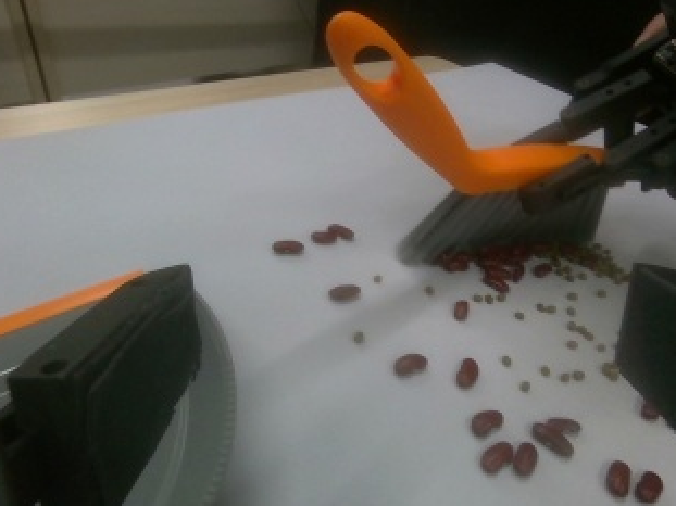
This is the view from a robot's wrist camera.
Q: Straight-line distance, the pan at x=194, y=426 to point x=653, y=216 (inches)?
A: 14.6 inches.
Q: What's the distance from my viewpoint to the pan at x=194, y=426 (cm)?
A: 16.4 centimeters.
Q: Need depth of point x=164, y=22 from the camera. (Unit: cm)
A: 140.2 centimeters.
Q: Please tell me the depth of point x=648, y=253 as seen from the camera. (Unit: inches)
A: 12.5 inches.
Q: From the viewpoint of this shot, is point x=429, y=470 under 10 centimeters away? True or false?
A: False.
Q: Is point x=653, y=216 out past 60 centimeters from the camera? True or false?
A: False.
